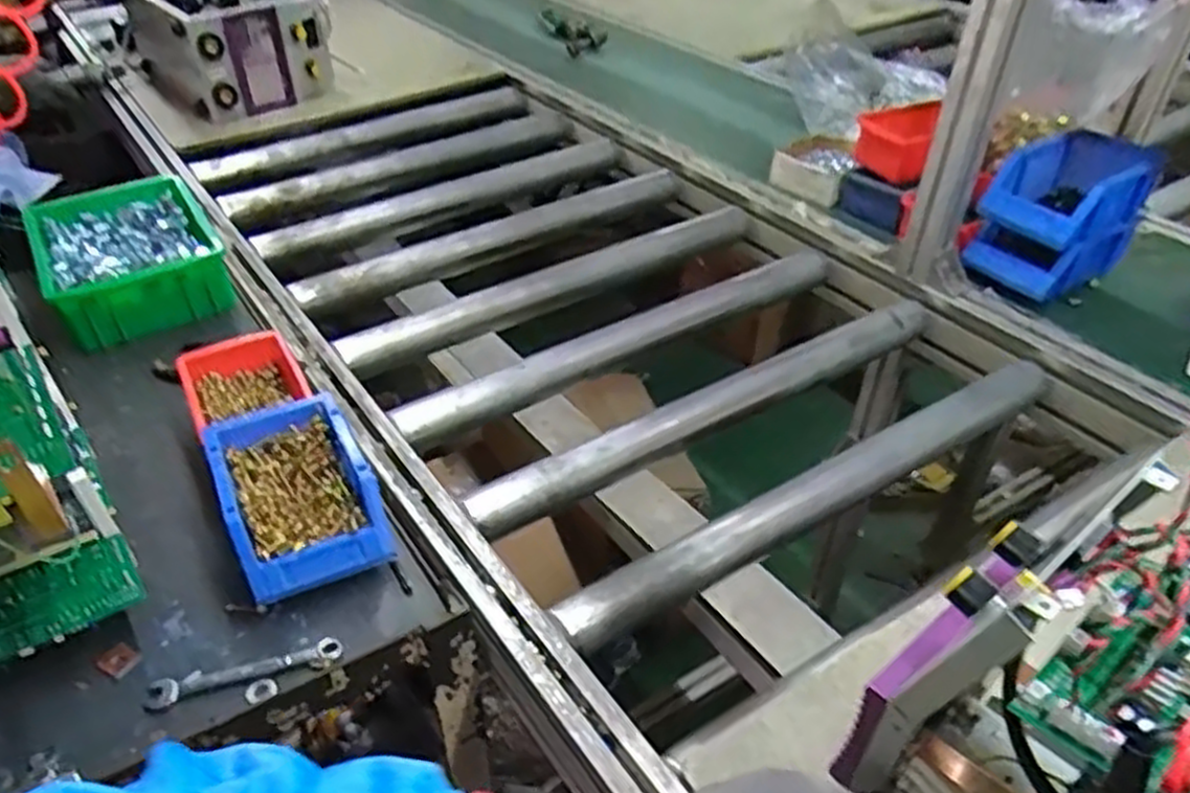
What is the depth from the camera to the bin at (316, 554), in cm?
64.6
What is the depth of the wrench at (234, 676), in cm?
57.0
